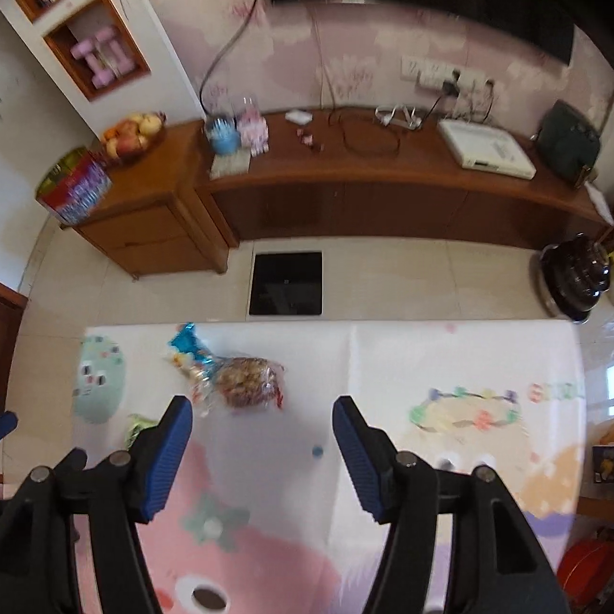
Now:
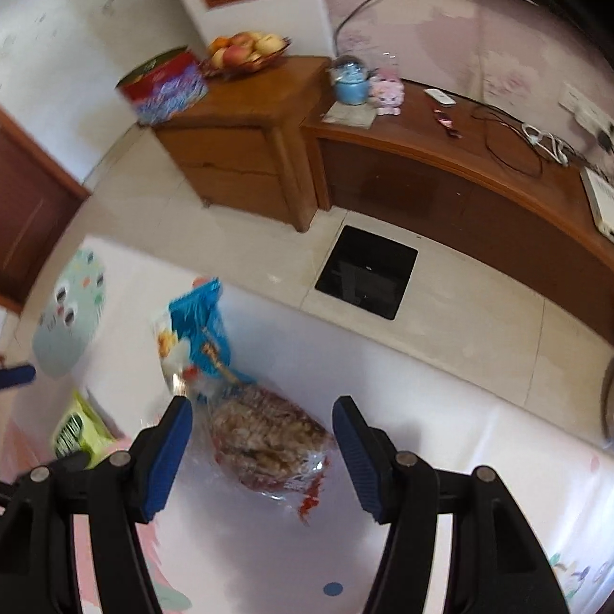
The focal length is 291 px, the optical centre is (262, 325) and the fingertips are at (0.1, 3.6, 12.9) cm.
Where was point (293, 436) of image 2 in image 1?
[254, 367]
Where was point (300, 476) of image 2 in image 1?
[265, 382]
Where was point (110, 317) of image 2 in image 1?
[132, 367]
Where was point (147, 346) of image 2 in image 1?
[165, 369]
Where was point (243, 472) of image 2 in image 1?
[241, 395]
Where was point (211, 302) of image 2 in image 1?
[192, 333]
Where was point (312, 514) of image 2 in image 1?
[284, 406]
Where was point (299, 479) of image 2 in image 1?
[266, 385]
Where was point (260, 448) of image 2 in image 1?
[242, 380]
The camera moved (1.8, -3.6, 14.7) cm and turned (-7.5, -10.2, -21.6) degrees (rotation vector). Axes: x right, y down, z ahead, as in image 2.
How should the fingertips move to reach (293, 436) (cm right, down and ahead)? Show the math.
In image 1: (254, 367)
Lens distortion: small
Without the rotation = (254, 367) rotated by (7.5, 10.2, 21.6) degrees = (297, 333)
Parallax in y = 333 − 436 = -103 px
Pixels from centre = 333 − 325 = 8 px
Depth = (focal length × move down − pixels from centre × move ahead) ÷ parallax = (291 × (-3.6) − 8 × 14.7) ÷ (-103) = (-1047.6 − 117.6) ÷ (-103) = -1165.2 ÷ (-103) = 11.3 cm
Right of the camera ≈ 1.3 cm
Down from the camera ≈ 4.6 cm
From the fingertips = (right, down, depth) − fingertips = (1.3, 4.6, 11.3) − (0.1, 3.6, 12.9) = (1.2, 1.0, -1.6) cm
Would the fingertips close on that exact spot? yes
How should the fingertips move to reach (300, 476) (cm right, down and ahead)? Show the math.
In image 1: (265, 382)
Lens distortion: too large to triangulate
Depth ≈ 10.9 cm
Right of the camera ≈ 1.6 cm
Down from the camera ≈ 6.3 cm
From the fingertips = (right, down, depth) − fingertips = (1.6, 6.3, 10.9) − (0.1, 3.6, 12.9) = (1.5, 2.7, -2.0) cm
Would the fingertips close on that exact spot? no
